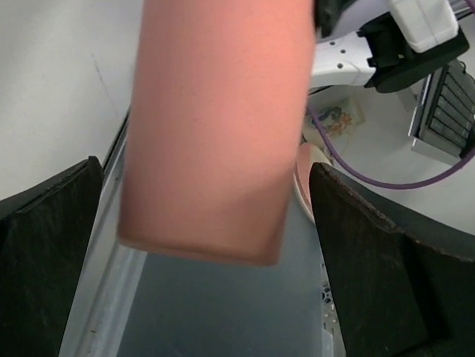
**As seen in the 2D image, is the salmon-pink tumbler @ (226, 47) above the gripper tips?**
Yes.

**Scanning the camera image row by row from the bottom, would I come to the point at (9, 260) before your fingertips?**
Yes.

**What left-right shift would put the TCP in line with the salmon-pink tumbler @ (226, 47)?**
0.3 inches right or so.

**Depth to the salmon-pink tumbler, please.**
Around 5.2 inches.

